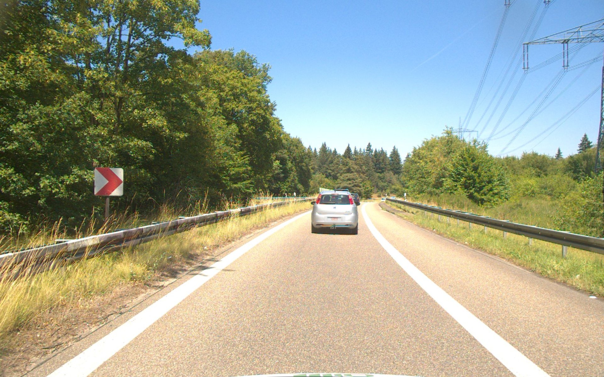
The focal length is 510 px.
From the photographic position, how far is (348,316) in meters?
6.16

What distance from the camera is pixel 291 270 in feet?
31.2

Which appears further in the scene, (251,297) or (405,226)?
(405,226)

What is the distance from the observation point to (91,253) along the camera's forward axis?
7135 mm

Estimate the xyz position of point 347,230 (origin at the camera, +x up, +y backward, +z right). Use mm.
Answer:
(-1464, -17472, 1386)

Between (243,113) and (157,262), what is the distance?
105ft

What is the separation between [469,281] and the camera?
346 inches

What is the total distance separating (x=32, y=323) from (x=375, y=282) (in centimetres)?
531

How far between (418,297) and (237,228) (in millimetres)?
9274

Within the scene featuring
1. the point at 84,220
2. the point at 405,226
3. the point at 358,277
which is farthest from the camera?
the point at 405,226

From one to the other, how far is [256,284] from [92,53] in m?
11.1

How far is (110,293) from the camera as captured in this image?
6.66m

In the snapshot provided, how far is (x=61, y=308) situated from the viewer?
5648 millimetres

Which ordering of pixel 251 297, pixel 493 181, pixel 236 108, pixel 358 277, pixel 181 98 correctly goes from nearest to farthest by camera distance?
pixel 251 297 → pixel 358 277 → pixel 181 98 → pixel 236 108 → pixel 493 181

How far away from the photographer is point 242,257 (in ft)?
37.1

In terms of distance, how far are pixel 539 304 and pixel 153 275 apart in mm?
5655

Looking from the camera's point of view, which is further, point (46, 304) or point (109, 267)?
point (109, 267)

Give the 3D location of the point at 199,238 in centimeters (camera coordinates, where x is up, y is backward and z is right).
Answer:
(-125, -1252, -264)

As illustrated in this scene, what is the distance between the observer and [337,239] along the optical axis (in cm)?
1602

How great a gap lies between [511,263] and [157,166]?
22488 mm

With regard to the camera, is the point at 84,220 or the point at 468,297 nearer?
the point at 468,297

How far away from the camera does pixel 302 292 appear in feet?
24.9

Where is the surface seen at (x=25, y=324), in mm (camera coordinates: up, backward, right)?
(-1292, -4947, -2739)
